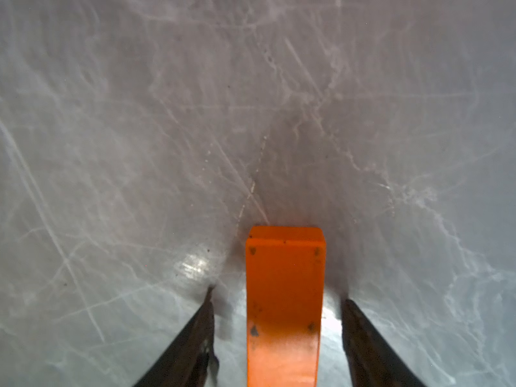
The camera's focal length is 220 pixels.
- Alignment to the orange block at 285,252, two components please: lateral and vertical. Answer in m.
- Right: 0.002 metres, up: 0.036 metres
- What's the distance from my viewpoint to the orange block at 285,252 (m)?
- About 0.076 metres
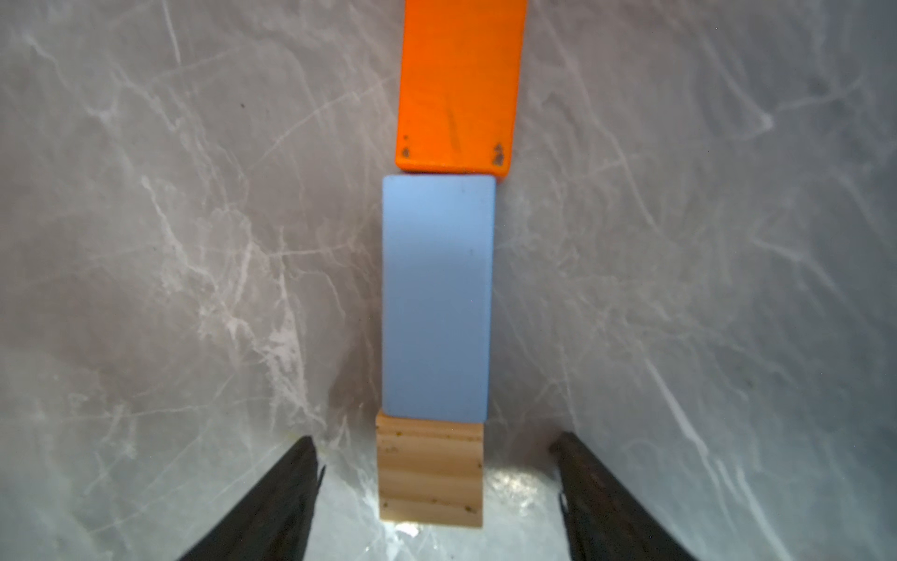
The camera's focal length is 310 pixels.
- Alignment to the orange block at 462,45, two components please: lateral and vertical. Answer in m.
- Right: 0.005 metres, up: 0.100 metres
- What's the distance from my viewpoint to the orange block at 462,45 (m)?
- About 0.074 metres
